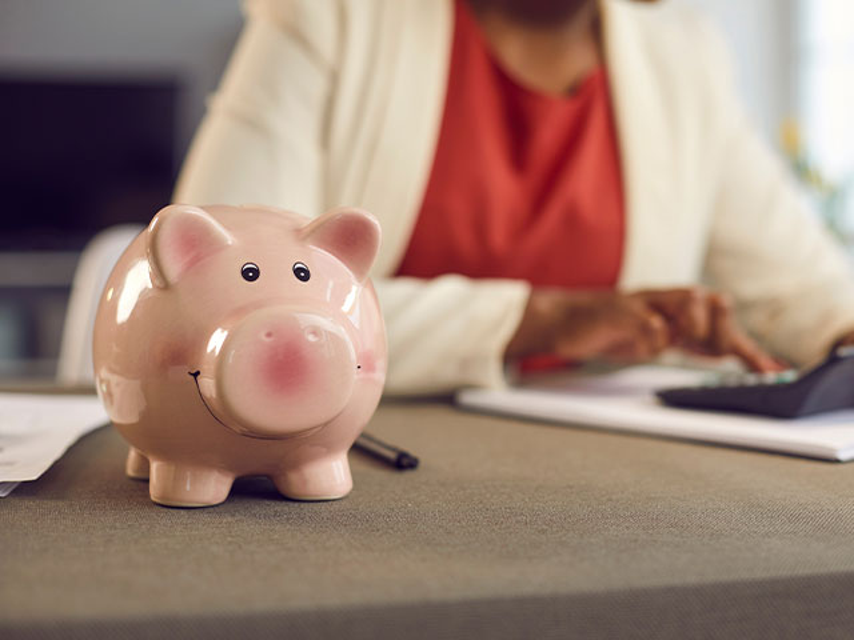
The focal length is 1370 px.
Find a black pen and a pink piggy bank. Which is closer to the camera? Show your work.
Black pen: at (386, 452), depth ≈ 65.1 cm
Pink piggy bank: at (243, 351), depth ≈ 51.4 cm
Comparison: 51.4 < 65.1
Closer to the camera: pink piggy bank
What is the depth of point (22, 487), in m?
0.566
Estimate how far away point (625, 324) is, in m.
0.876
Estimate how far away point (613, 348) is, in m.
0.894
